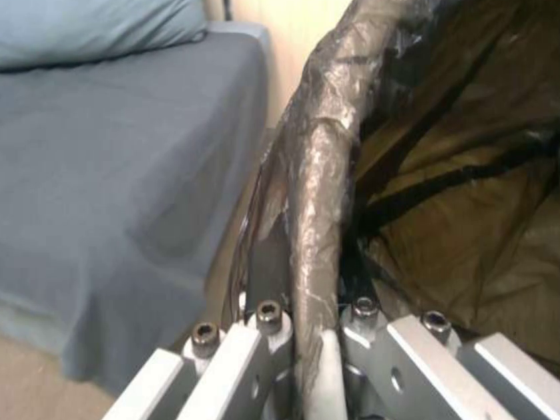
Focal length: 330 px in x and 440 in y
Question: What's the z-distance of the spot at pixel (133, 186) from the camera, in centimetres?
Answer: 47.6 cm

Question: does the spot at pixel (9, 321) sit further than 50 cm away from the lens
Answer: Yes

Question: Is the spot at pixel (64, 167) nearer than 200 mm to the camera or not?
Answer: No

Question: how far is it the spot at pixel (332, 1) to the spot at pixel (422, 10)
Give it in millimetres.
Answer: 912 mm

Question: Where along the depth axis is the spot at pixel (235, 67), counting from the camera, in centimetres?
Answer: 78.7 cm

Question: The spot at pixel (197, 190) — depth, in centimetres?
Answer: 58.3 cm

